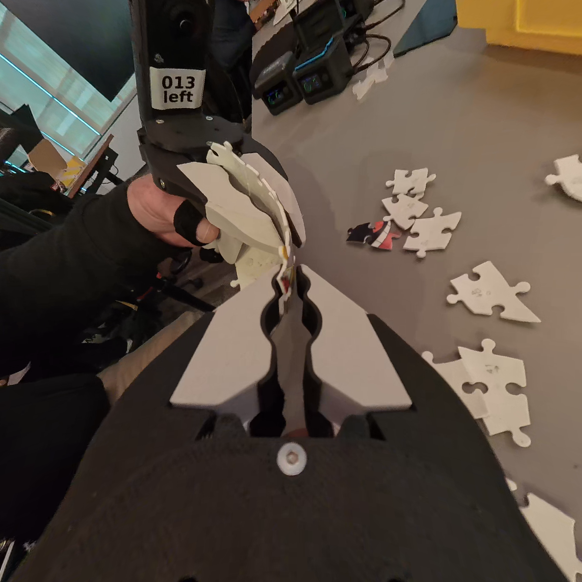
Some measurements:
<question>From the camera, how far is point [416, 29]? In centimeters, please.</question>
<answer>32.0 cm.</answer>
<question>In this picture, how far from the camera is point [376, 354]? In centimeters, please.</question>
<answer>7.8 cm.</answer>
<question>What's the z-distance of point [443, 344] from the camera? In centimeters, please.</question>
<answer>13.9 cm.</answer>
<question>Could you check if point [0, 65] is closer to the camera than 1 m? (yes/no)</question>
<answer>No.</answer>
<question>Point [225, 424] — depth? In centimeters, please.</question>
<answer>5.8 cm.</answer>
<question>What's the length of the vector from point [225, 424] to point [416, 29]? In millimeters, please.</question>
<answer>492 mm.</answer>
